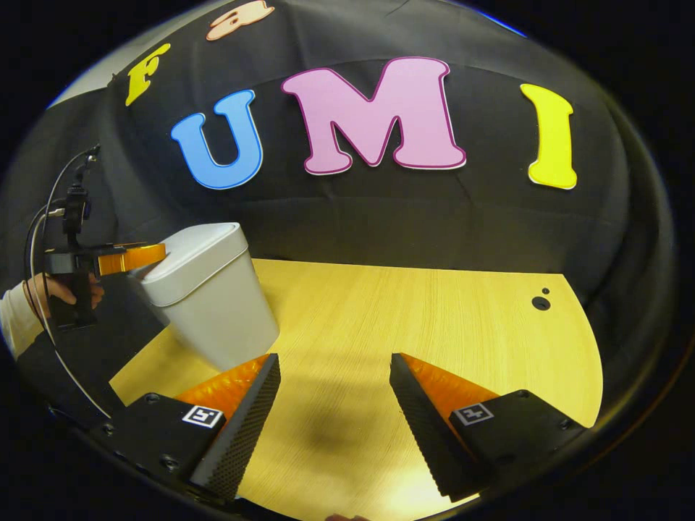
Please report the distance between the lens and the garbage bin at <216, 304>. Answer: The garbage bin at <216, 304> sits about 33.1 centimeters away.
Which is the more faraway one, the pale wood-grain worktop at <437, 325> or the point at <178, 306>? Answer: The pale wood-grain worktop at <437, 325> sits farther back.
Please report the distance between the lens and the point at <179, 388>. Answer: The depth is 34.8 centimeters.
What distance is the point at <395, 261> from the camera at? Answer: I'd say 64.1 centimeters.
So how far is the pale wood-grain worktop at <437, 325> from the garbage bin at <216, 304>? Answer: approx 44.8 centimeters
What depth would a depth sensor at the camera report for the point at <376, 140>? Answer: Around 43.0 centimeters.
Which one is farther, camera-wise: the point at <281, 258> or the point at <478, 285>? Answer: the point at <281, 258>
